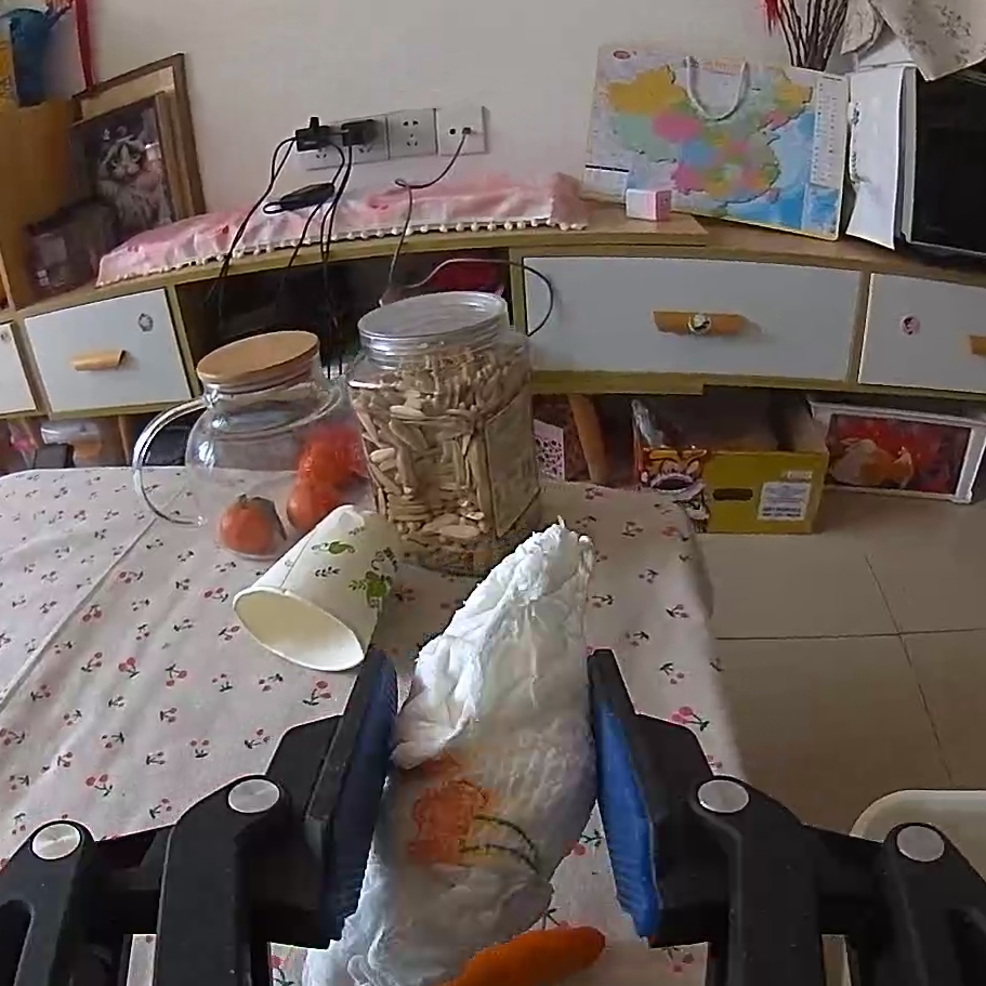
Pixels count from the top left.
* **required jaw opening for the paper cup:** 4 in
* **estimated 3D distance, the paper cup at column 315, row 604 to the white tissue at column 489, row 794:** 9 in
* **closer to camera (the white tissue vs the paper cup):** the white tissue
